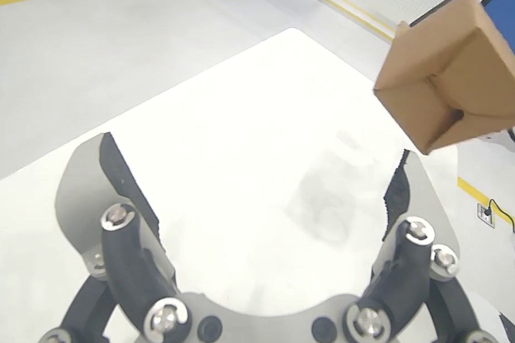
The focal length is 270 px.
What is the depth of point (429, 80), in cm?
19.8
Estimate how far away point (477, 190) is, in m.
1.67
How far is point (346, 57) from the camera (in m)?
2.23
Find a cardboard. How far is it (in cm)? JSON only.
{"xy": [450, 81], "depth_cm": 18.5}
